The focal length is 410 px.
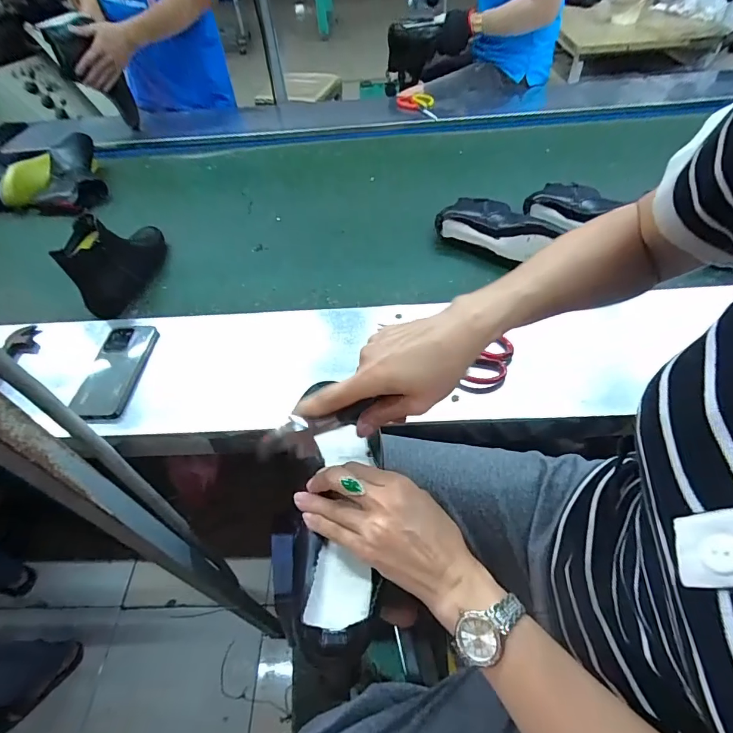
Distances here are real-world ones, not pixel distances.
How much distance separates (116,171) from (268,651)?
1.359 meters

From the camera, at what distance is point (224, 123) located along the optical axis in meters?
1.199

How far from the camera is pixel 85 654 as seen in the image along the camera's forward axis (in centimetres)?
104.8

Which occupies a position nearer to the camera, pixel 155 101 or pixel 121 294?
pixel 121 294

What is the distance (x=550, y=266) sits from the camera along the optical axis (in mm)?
330

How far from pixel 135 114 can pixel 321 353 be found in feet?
3.564

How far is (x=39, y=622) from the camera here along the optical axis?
111.0cm

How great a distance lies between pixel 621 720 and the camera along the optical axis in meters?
0.235

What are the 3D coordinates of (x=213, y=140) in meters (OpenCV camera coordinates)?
(-0.445, -0.654, 1.196)

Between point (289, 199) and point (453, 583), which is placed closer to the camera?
point (453, 583)

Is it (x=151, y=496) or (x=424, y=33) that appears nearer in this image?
(x=151, y=496)

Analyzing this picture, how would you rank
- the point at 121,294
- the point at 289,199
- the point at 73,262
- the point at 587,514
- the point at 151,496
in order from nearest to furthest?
the point at 587,514
the point at 151,496
the point at 73,262
the point at 121,294
the point at 289,199

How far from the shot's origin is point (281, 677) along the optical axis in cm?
100.1

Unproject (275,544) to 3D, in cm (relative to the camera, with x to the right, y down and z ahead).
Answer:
(-20.9, 40.7, 94.1)

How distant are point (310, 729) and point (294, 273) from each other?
2.240 feet

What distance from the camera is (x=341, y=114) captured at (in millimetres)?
1195

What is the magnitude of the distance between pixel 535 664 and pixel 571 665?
0.023m

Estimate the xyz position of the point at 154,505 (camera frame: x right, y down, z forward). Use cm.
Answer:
(-25.7, 16.9, 49.9)

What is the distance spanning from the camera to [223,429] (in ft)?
1.861

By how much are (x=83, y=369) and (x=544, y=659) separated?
0.692 metres

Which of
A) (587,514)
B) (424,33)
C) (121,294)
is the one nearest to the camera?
(587,514)

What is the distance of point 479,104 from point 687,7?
119.4 centimetres

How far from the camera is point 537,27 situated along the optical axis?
118.9cm
